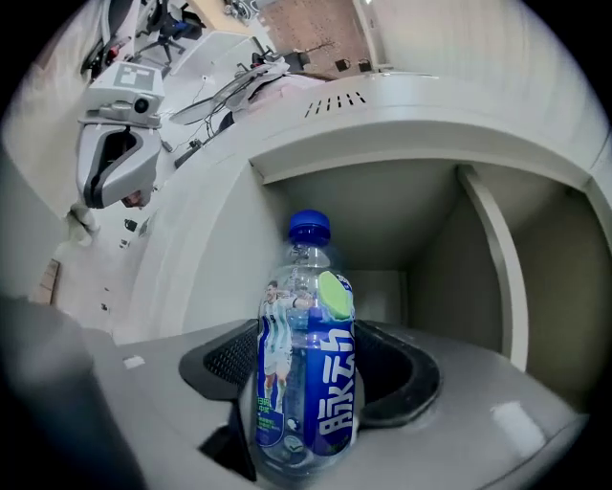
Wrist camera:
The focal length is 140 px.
Give me the range from the camera to the blue cap at pixel 309,226. Use cm. Answer: 12.5
What's the depth to the spot at 259,137 in cm? Answer: 12.8
Estimate the distance that separates the spot at 335,370 and the blue cap at pixel 309,226. Use cm. Answer: 11.1
Tell me the distance between the camera and the spot at 335,370. Use cm. Answer: 7.5
What's the distance to the spot at 386,175 from the camera position in cm? Answer: 11.8
The spot at 329,338 is how far from the camera in cm? Answer: 8.4
What depth would a depth sensor at the camera report for the spot at 382,310 in cm? Answer: 34.8
